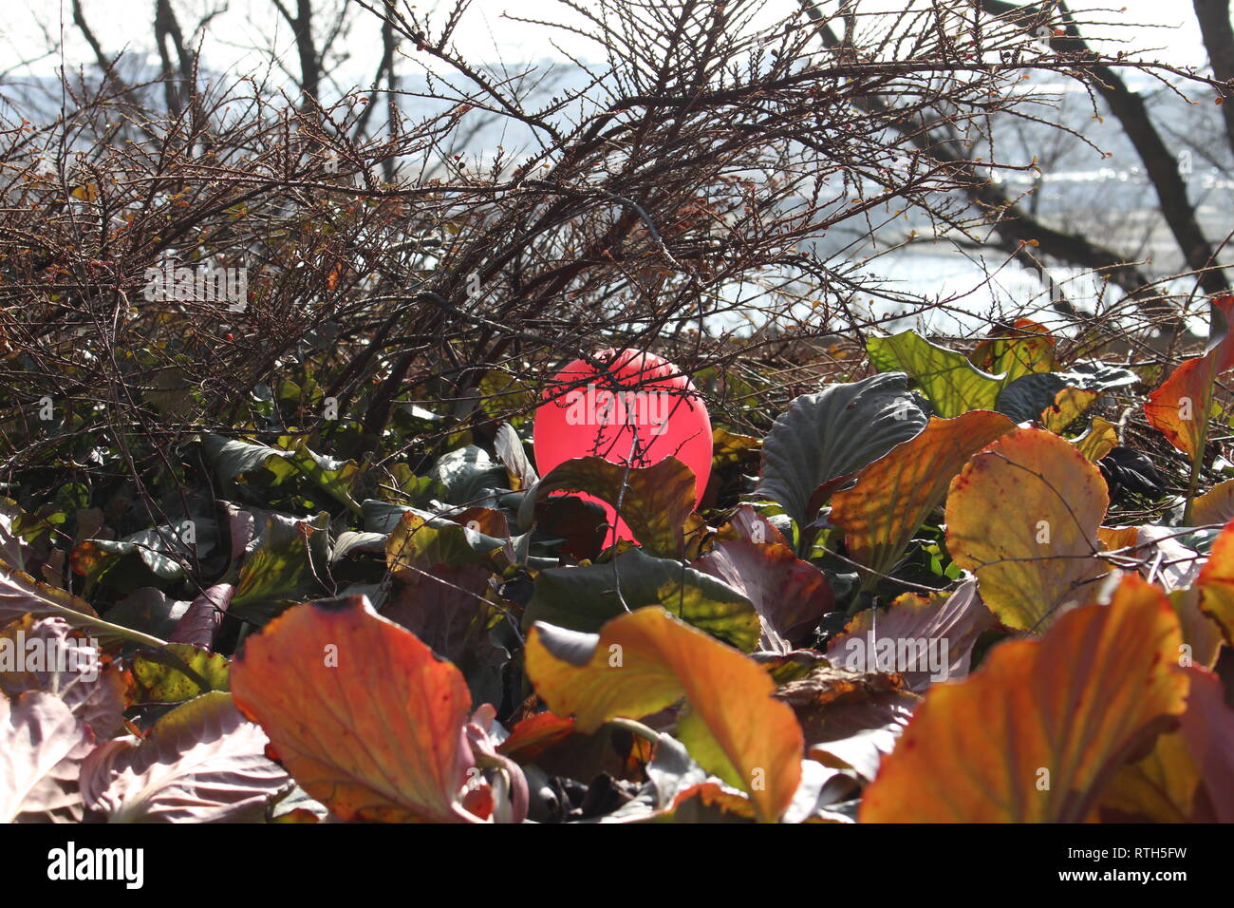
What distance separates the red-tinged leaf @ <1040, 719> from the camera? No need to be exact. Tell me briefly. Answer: 0.9 m from the camera.
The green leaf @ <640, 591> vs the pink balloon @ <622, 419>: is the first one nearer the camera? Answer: Yes
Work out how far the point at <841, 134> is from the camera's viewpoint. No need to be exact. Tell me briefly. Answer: Roughly 1.9 m from the viewpoint.
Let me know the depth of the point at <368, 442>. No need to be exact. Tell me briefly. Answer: 2.1 m.
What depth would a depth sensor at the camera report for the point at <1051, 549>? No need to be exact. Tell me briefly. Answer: Close to 1.3 m.
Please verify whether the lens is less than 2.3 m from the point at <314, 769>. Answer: Yes
